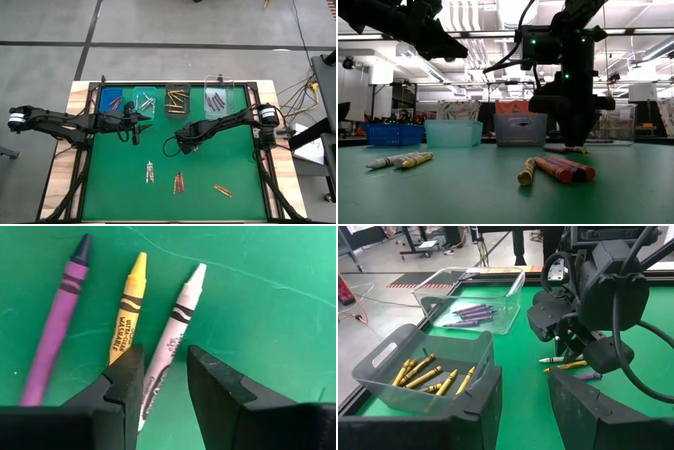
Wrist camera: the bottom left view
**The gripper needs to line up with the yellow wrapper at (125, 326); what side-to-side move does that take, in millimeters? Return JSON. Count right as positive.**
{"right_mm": -20}

